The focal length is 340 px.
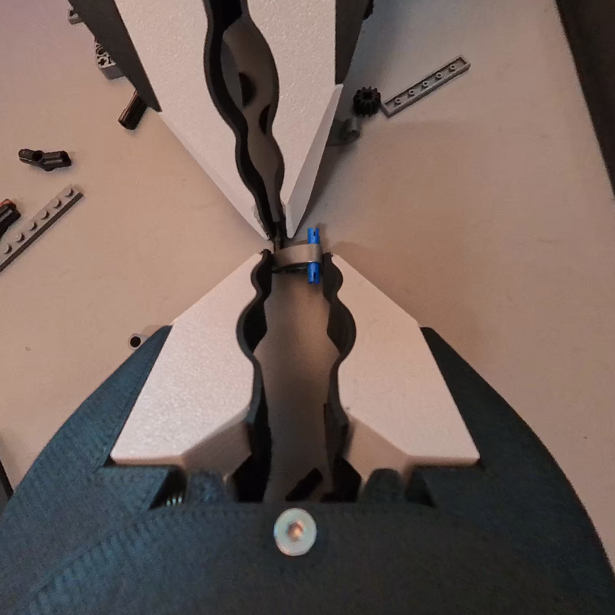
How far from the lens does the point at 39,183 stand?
17.3 cm

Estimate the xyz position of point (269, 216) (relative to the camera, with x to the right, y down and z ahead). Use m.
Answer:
(-0.017, -0.040, 0.148)

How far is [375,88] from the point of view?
0.529 ft

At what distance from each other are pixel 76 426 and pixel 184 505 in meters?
0.032

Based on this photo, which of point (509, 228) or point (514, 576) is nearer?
point (514, 576)

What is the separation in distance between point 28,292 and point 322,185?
0.499ft

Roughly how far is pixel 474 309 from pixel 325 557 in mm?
124

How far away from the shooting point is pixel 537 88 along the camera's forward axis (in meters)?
0.164

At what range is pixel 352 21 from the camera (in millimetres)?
96

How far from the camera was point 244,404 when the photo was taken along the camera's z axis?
0.239 feet

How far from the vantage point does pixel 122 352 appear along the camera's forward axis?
0.153 metres

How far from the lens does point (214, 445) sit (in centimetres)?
6.6

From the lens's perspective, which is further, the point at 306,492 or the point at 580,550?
the point at 306,492

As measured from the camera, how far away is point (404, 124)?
0.543 feet

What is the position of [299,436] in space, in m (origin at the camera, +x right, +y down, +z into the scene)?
(-0.004, 0.052, 0.142)

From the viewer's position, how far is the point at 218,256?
0.159 metres

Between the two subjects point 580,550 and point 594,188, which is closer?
point 580,550

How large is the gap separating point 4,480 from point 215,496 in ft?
0.488

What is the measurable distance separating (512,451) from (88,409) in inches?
3.30

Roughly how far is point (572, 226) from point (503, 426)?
125 millimetres

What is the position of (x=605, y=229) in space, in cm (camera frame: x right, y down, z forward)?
(12.7, -3.4, 14.9)
